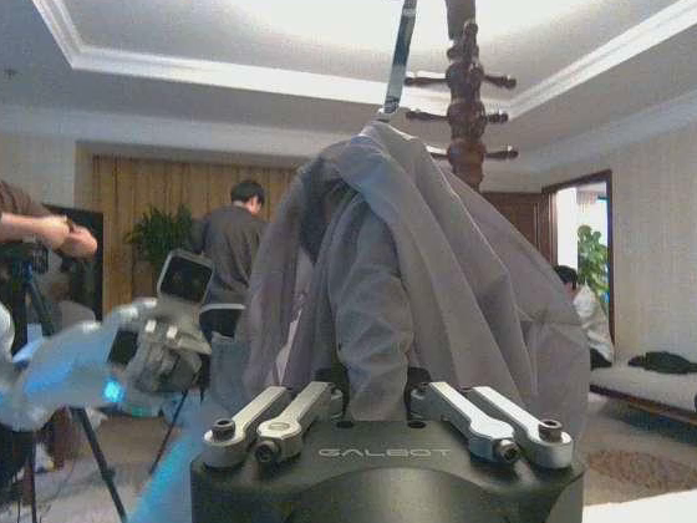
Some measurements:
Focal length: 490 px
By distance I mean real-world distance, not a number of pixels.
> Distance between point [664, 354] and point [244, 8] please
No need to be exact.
397 cm
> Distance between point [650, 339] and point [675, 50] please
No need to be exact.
229 cm
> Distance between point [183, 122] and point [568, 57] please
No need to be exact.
321 cm
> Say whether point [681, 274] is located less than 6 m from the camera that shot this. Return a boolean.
true
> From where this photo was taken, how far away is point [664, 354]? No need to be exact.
389 cm
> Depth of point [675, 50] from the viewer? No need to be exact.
304 cm
